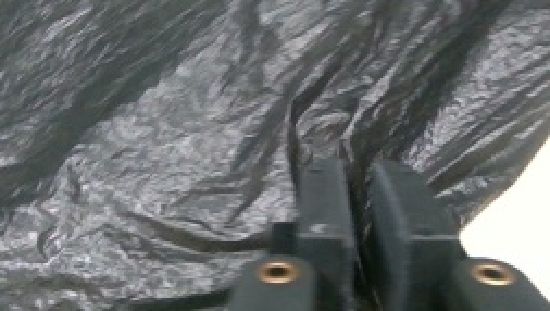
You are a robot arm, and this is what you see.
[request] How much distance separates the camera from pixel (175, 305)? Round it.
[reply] approx. 10 cm
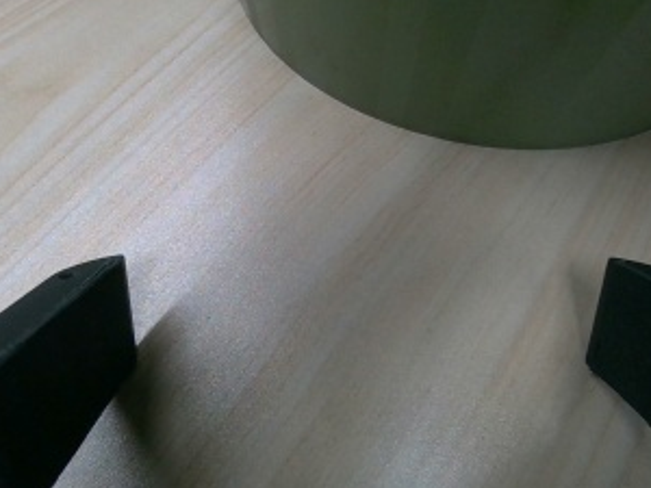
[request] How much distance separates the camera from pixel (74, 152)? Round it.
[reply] approx. 12 cm
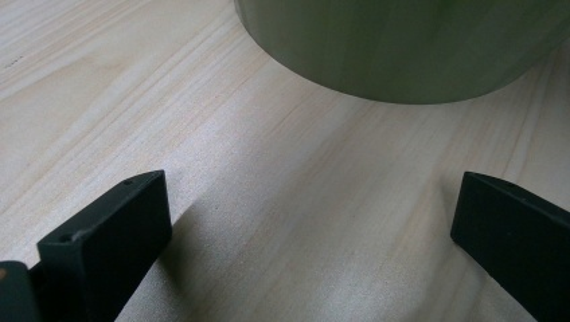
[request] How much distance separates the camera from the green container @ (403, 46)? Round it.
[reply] approx. 9 cm
